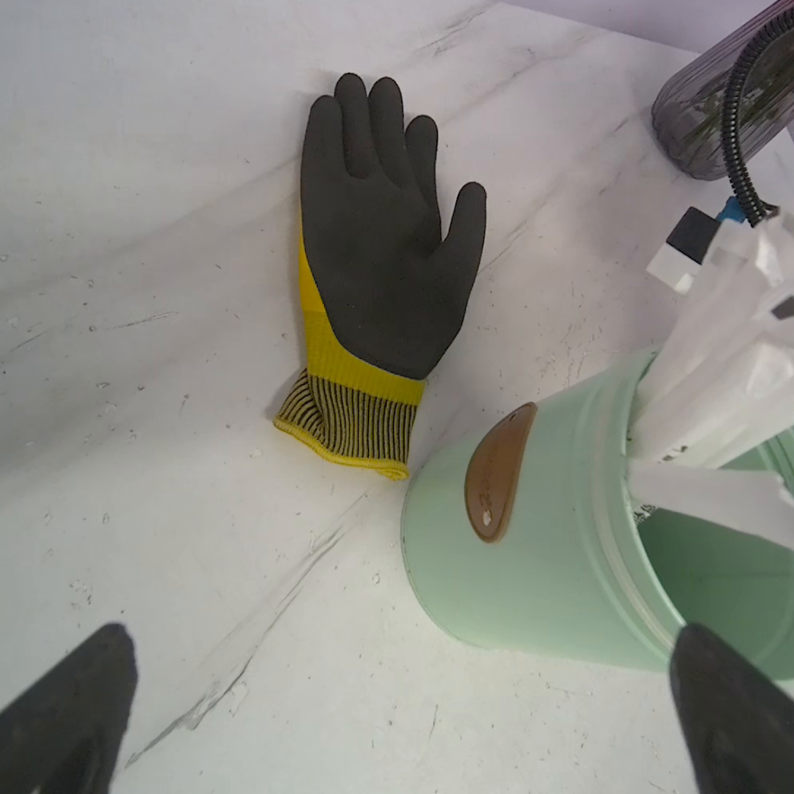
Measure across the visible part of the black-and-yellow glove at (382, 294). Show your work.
True size ≈ 22.0 cm
Edge pixels: (364, 466), (402, 109)
Apparent size = sqrt((402 - 364)^2 + (466 - 109)^2) = 359 px
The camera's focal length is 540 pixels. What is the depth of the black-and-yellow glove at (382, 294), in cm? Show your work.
Distance from the camera = focal length * true size / apparent size = 540 * 22.0 / 359 = 33.1 cm
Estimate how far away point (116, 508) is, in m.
0.234
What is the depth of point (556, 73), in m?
0.484
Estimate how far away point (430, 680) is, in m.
0.266
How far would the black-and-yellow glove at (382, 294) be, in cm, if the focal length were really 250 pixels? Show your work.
Distance from the camera = focal length * true size / apparent size = 250 * 22.0 / 359 = 15.3 cm
